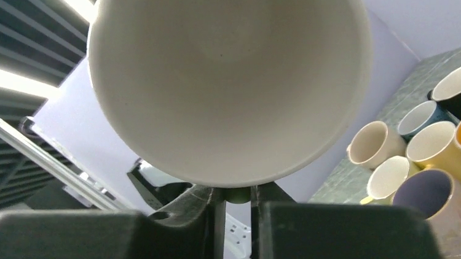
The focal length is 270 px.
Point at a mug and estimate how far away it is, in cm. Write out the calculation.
Position in the image: (369, 146)
Edges: (348, 157), (397, 133)
Size in the image = √((397 − 348)² + (157 − 133)²) = 55 px
Physical size ≈ 9.8 cm
Distance = focal length × physical size / size in the image = 270 × 9.8 / 55 = 48.1 cm
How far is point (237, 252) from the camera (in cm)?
55.8
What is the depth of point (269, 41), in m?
0.117
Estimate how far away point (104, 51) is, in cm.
8.0
